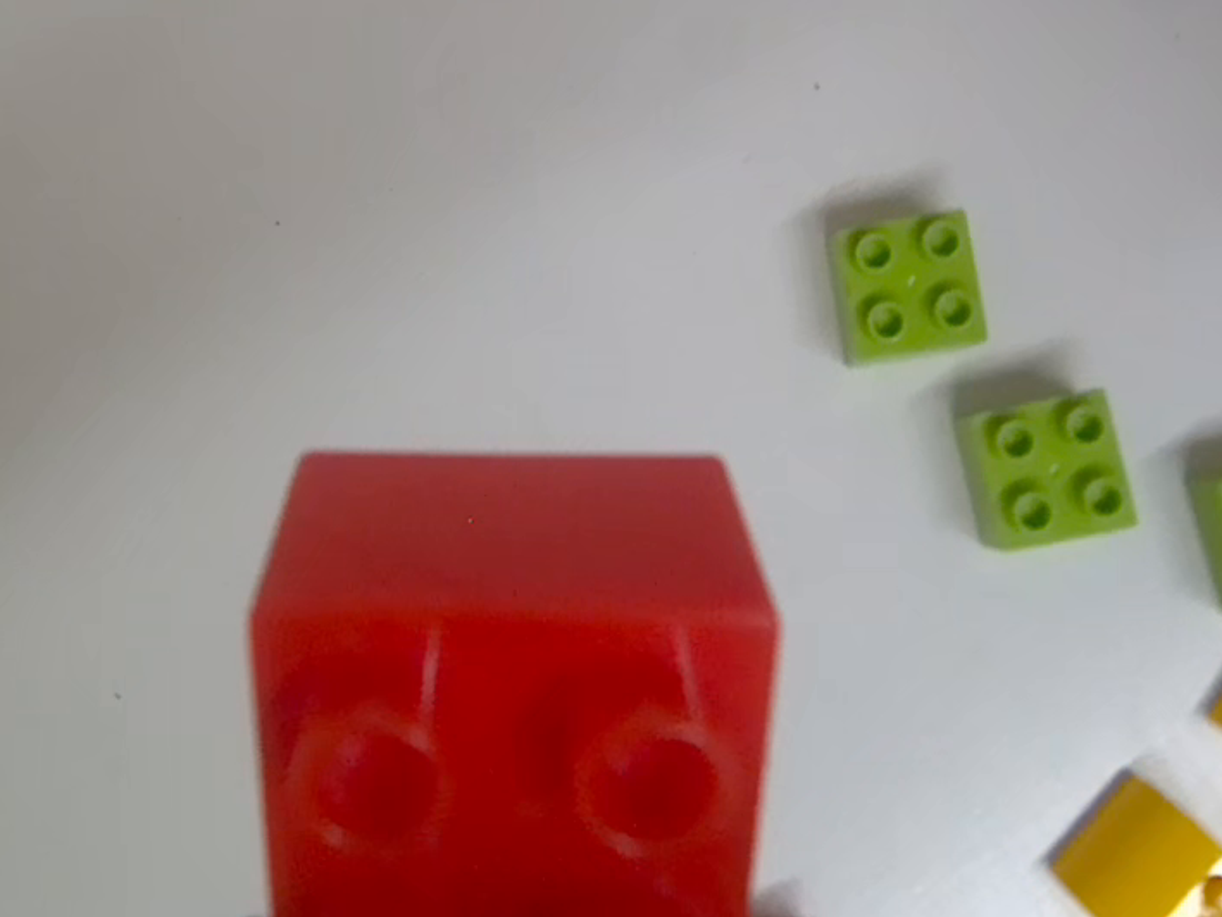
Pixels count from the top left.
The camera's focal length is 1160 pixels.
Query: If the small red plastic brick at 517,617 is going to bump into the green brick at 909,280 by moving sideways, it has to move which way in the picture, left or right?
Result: right
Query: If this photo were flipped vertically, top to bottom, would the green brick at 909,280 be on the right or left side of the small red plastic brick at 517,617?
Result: right
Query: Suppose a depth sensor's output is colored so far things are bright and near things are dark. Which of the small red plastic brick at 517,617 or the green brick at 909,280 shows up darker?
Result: the small red plastic brick
